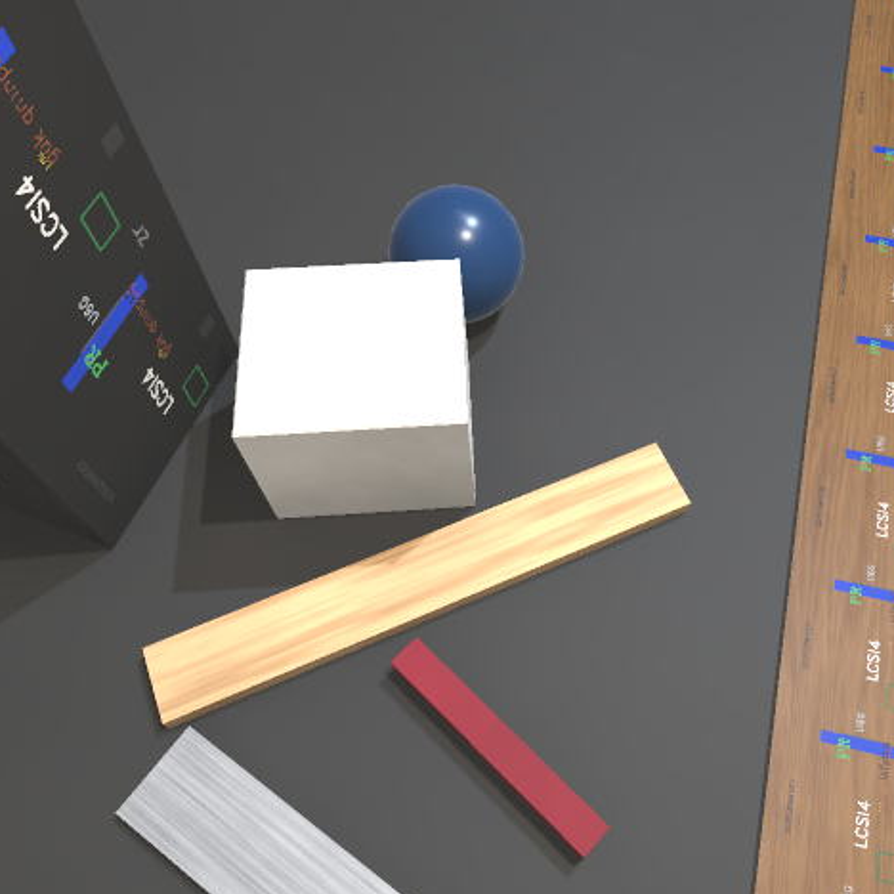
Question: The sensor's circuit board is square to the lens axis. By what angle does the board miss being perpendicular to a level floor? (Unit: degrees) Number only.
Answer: 62

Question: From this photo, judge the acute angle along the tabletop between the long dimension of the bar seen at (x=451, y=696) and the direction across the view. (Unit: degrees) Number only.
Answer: 46

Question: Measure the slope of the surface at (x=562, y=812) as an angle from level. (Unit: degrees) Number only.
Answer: 0

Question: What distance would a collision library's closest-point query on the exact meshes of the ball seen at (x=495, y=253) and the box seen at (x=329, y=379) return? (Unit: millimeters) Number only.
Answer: 6

